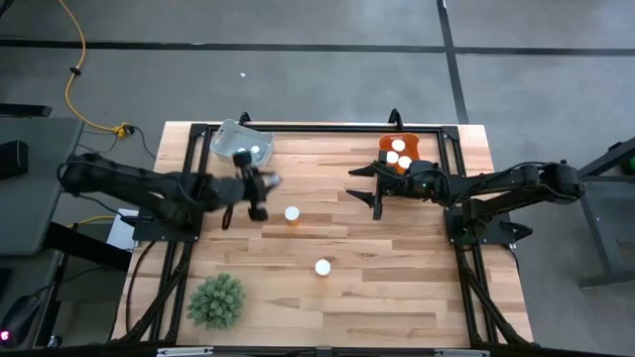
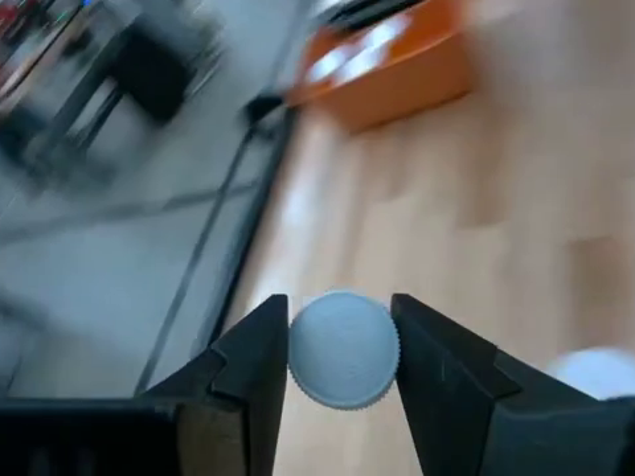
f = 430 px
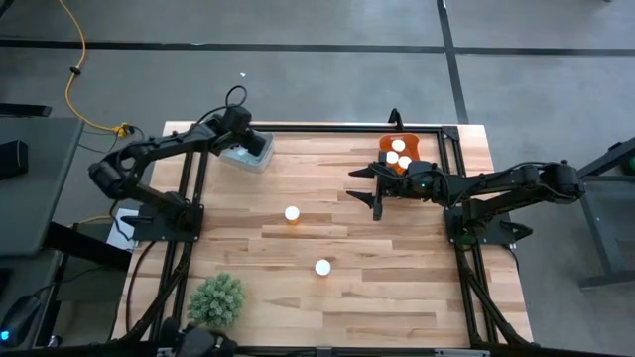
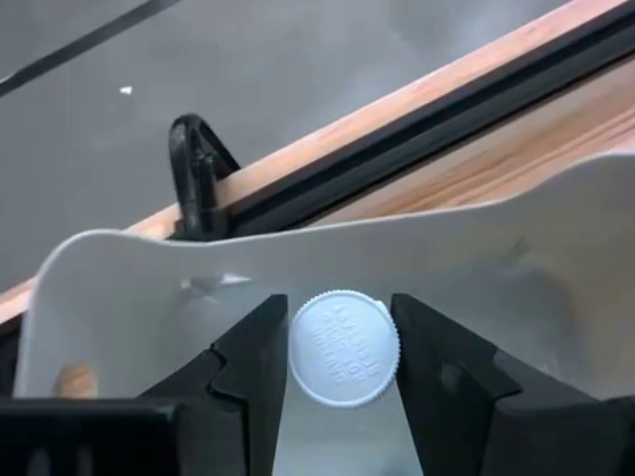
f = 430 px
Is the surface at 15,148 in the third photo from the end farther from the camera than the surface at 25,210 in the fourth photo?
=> Yes
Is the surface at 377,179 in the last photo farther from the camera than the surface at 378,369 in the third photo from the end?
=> Yes
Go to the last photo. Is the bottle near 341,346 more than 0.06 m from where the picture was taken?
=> Yes
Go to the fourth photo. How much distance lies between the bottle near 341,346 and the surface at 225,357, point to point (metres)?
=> 0.03 m
